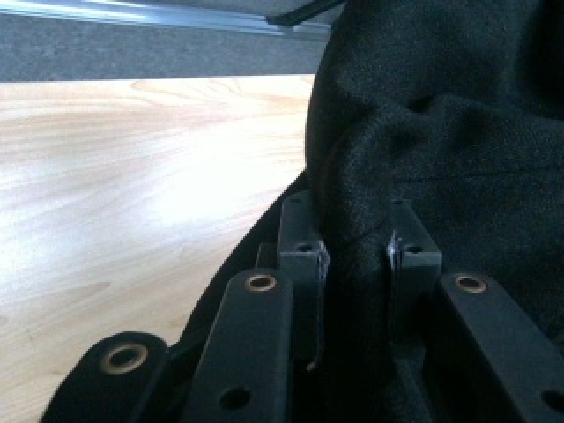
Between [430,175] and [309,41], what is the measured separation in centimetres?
155.3

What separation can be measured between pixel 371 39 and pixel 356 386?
104 mm

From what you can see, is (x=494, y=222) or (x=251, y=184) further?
(x=251, y=184)

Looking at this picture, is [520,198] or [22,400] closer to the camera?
[520,198]

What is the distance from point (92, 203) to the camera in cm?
35.1

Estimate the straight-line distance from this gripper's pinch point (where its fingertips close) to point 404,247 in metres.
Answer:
0.034

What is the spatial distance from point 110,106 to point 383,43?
1.099 ft

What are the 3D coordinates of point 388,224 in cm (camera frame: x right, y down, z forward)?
(2.4, 0.3, 8.6)

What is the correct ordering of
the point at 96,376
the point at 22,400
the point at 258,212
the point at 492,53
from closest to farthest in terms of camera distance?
the point at 96,376, the point at 492,53, the point at 22,400, the point at 258,212

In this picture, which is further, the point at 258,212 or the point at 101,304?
the point at 258,212

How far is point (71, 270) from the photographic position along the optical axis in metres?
0.325

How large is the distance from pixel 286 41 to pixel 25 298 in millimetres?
1393

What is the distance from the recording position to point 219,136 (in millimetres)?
439

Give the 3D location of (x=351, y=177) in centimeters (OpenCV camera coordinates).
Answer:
(1.7, -0.8, 9.0)

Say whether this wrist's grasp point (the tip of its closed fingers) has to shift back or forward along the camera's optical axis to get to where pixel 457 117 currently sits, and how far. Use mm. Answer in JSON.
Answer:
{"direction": "forward", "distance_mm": 42}

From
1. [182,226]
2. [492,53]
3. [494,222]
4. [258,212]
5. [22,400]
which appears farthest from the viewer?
[258,212]

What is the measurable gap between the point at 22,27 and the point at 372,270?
1.241m

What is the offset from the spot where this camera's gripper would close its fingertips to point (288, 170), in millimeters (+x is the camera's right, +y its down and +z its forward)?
(-9, -53, 360)

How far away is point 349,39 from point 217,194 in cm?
30.8

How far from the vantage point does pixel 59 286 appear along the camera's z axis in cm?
31.7

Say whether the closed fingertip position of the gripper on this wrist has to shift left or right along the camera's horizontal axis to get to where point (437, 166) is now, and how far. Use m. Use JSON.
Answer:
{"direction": "right", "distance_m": 0.043}

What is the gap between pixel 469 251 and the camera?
0.461 feet

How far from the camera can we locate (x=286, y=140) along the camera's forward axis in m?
0.485

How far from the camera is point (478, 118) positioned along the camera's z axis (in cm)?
15.3

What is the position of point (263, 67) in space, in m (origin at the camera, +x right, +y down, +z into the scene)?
(-0.064, -0.513, 1.372)

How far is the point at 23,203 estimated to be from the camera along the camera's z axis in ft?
1.070

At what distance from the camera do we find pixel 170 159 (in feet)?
1.315
